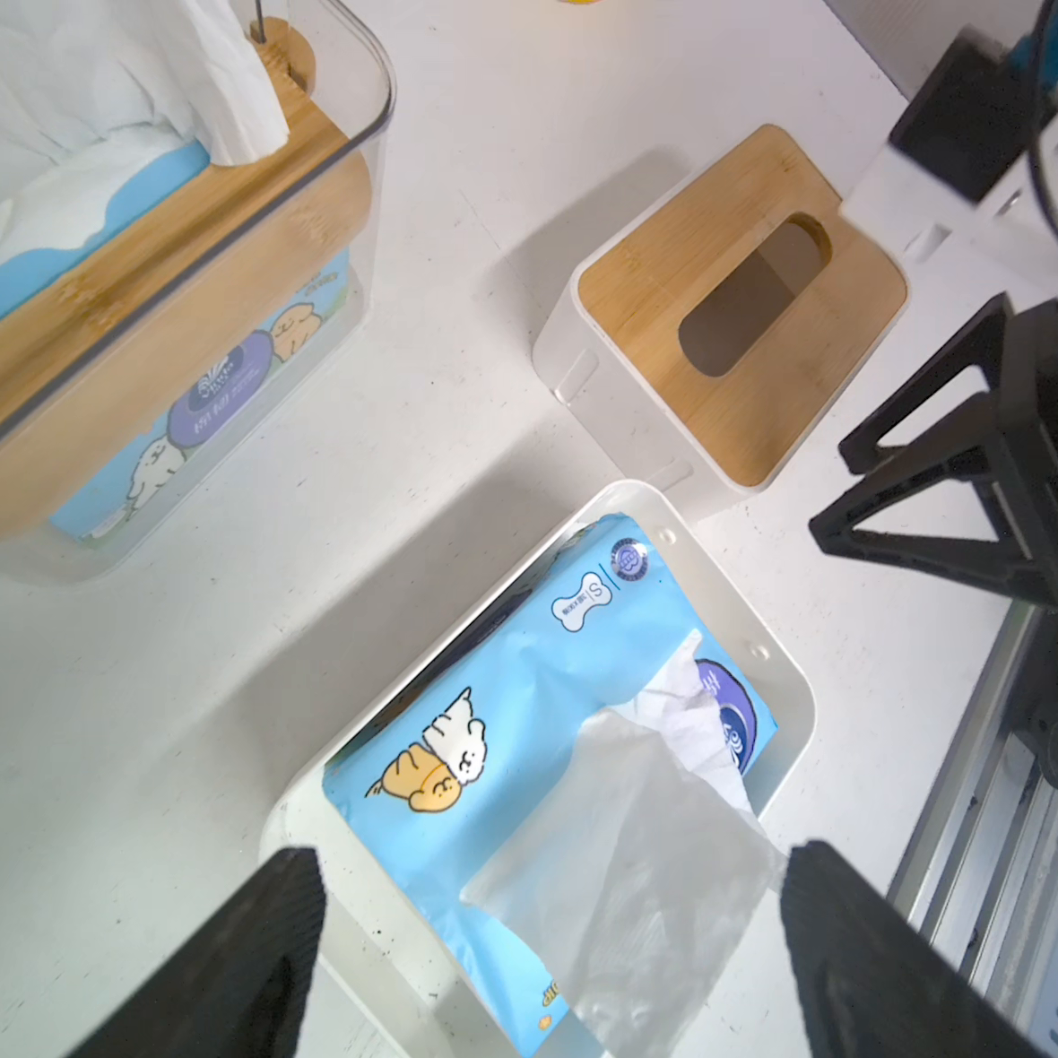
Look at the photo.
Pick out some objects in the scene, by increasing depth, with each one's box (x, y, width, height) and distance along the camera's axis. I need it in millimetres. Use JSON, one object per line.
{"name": "blue tissue pack", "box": [322, 515, 454, 543], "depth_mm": 181}
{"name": "white tissue", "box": [611, 630, 141, 186], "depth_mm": 208}

